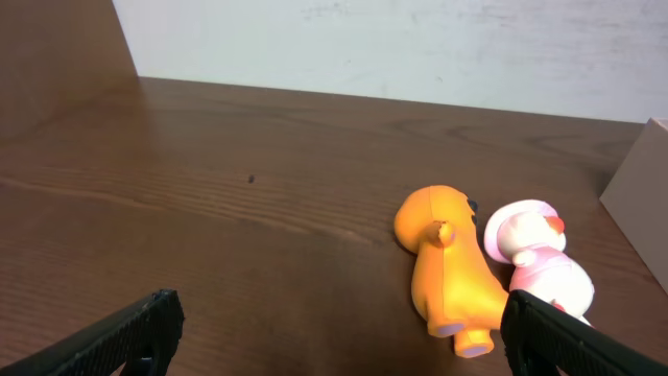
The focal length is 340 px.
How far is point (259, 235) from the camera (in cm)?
33.3
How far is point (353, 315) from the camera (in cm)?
26.4
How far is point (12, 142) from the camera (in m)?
0.47
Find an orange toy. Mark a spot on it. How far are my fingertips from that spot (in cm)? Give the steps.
Where the fingertips would meet: at (333, 308), depth ≈ 9.5 cm
Orange toy: at (460, 297), depth ≈ 22.3 cm
Forward = object depth - fingertip depth = 22.3 - 9.5 = 12.8 cm
Right of the fingertips ≈ 8.3 cm
Down from the fingertips ≈ 3.8 cm
Distance = √(forward² + right² + down²) = √(12.8² + 8.3² + 3.8²) = 15.7 cm
